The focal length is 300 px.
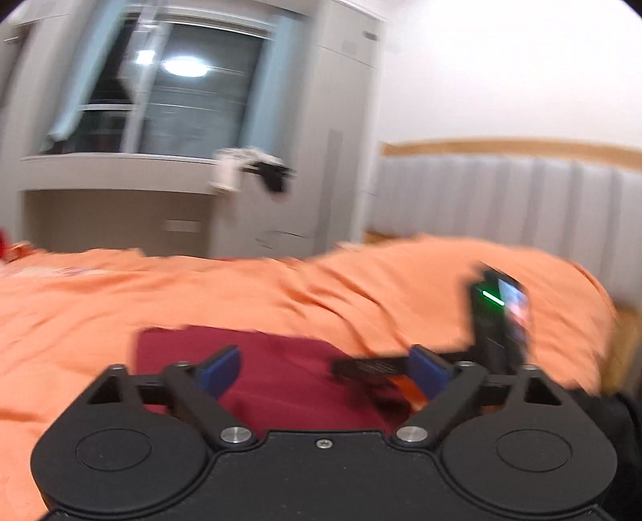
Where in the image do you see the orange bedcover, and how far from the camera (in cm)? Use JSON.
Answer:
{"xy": [201, 292], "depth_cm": 55.2}

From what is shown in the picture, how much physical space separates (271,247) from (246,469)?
196.7 cm

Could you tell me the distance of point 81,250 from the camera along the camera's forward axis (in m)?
1.719

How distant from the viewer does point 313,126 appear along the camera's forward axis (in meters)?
1.918

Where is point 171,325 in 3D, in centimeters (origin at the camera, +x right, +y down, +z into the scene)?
(-22.5, 7.2, 39.2)

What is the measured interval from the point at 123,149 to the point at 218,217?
3.833ft

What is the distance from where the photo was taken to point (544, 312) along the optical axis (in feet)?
1.446

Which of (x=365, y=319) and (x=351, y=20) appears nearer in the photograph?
(x=365, y=319)

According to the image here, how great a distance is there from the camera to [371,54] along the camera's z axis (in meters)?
1.943

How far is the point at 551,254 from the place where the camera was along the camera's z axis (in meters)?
0.819

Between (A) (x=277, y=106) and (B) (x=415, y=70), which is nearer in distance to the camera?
(B) (x=415, y=70)

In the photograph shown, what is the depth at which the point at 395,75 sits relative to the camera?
1.812 metres

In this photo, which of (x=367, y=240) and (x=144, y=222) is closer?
(x=367, y=240)

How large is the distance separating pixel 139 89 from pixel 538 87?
8.957 feet

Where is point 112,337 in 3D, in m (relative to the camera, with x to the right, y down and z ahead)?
(-0.278, 0.081, 0.313)

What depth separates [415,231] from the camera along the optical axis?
1.381m

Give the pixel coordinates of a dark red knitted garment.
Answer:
(281, 373)

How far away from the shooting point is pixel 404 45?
5.538ft

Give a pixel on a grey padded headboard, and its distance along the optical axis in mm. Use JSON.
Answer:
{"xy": [521, 204], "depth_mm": 919}

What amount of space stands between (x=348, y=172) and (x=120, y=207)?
176.0 cm
